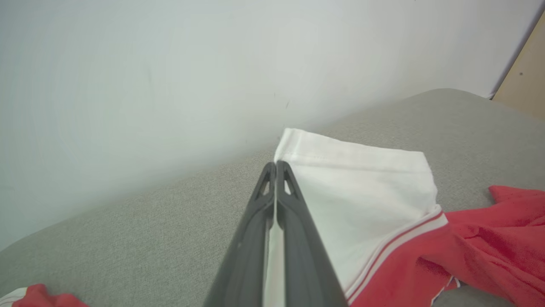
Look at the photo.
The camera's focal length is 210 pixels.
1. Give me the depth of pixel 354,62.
Approx. 52.8 cm.
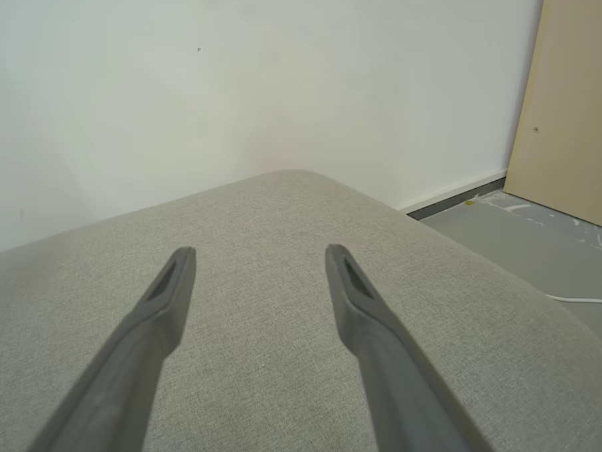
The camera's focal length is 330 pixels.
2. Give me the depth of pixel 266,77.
Approx. 62.6 cm.
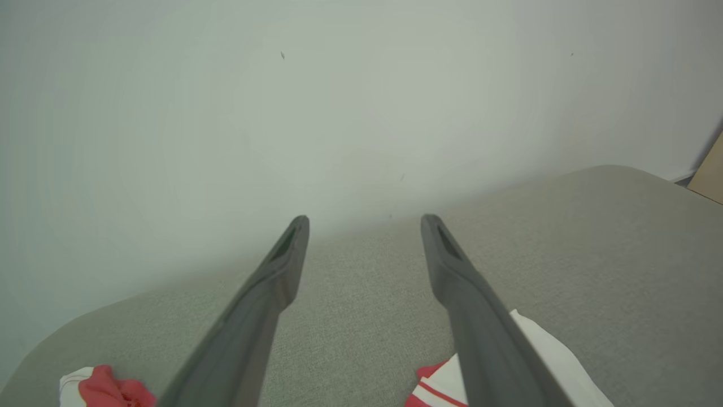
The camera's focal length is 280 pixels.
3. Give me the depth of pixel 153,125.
Approx. 37.1 cm.
